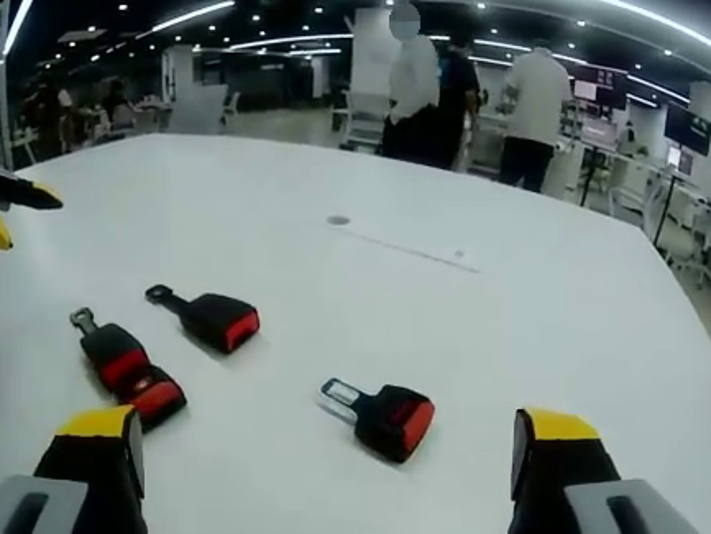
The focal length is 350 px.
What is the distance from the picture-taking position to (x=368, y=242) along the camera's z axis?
21.39 inches

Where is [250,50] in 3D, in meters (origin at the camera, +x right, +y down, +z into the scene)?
(-1.852, -4.085, 5.376)

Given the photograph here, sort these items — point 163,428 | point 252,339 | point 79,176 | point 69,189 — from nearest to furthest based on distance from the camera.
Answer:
point 163,428 → point 252,339 → point 69,189 → point 79,176

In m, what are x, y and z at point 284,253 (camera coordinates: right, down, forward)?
(-0.101, -0.019, 0.492)

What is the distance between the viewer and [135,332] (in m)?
0.307

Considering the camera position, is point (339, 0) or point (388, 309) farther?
point (339, 0)

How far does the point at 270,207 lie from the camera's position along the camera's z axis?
2.142 feet

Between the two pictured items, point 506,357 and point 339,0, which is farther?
point 339,0

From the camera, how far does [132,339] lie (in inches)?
10.29

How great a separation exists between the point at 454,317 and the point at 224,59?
7.031 meters

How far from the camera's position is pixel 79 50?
12.793 ft

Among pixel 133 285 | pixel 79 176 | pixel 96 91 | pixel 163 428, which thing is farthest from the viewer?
pixel 96 91

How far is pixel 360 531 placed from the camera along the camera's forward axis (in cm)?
17.2

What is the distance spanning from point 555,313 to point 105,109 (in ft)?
21.814

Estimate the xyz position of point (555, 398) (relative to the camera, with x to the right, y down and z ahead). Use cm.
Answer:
(19.8, 12.5, 27.9)

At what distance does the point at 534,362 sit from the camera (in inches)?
12.76

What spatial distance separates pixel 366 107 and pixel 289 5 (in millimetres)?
3515

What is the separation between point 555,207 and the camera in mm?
863

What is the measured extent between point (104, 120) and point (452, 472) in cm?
632.0

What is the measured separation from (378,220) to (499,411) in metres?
0.426

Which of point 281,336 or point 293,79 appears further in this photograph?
point 293,79

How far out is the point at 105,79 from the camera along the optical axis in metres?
4.527

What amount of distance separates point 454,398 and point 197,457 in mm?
213
